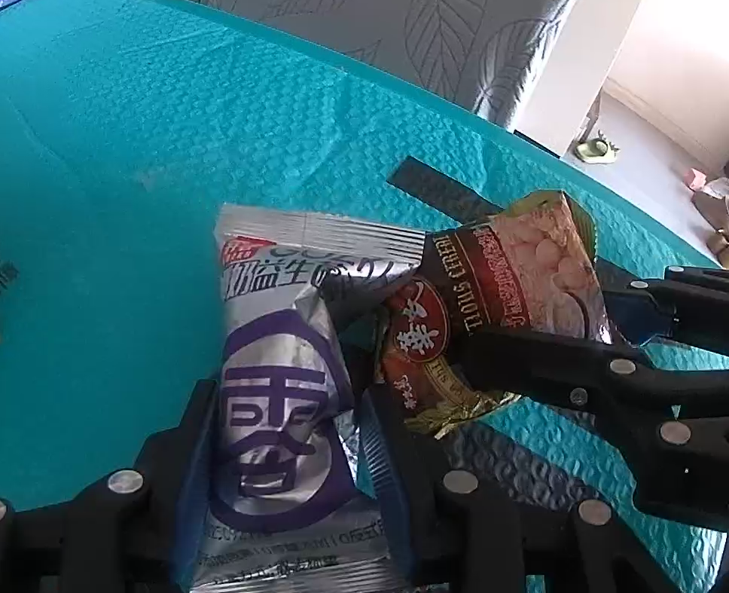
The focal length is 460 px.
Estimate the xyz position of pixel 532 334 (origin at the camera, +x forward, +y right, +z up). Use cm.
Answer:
(11.7, 4.5, -1.0)

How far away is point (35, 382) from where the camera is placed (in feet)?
0.413

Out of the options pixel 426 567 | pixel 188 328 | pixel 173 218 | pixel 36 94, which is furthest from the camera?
pixel 36 94

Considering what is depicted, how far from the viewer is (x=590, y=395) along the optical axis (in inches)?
3.89

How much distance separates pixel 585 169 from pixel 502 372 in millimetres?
1773

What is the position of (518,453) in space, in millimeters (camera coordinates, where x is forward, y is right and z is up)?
(153, 56, -55)

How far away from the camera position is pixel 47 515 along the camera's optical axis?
0.062 m

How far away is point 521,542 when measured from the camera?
65 mm

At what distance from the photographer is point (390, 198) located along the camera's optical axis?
8.12 inches

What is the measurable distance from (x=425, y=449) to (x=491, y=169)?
7.00 inches

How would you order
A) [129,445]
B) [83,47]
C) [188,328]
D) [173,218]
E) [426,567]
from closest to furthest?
[426,567], [129,445], [188,328], [173,218], [83,47]

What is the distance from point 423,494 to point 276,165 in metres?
0.165

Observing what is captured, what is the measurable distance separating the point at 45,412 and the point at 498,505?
0.446 ft

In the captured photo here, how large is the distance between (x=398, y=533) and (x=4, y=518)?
0.071m

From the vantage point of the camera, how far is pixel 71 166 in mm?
178

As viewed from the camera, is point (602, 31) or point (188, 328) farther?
point (602, 31)

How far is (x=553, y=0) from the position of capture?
0.323 meters

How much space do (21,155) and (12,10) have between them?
8.54 inches

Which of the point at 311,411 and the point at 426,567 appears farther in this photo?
the point at 311,411

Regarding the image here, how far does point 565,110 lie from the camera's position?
1.381m

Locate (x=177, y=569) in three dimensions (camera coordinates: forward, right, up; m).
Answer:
(0.063, -0.029, -0.046)

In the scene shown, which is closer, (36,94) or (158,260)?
(158,260)

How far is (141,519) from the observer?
0.067m
